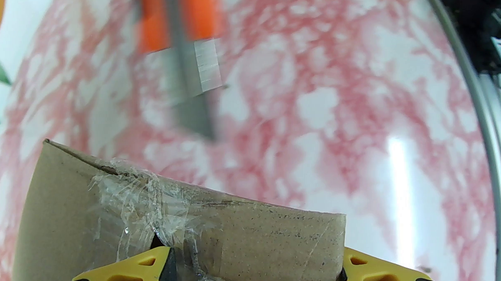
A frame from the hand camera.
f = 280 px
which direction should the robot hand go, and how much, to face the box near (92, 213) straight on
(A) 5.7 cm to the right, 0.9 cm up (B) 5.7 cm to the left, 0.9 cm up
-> B
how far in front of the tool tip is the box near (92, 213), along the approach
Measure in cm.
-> 0.9 cm
